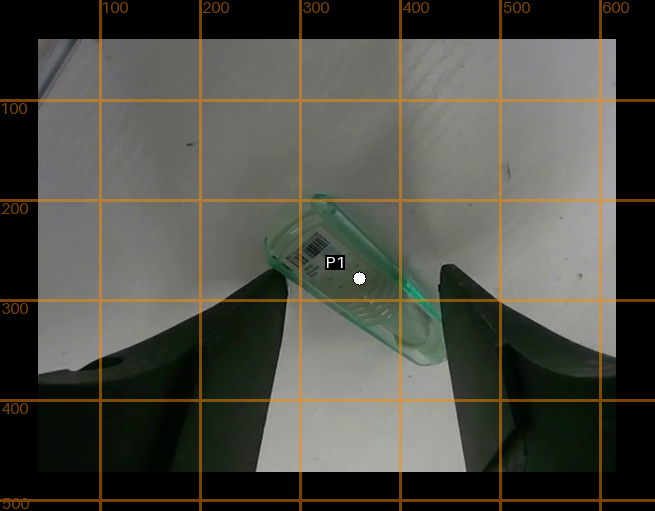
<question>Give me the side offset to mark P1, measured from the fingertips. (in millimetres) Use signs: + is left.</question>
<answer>+1</answer>
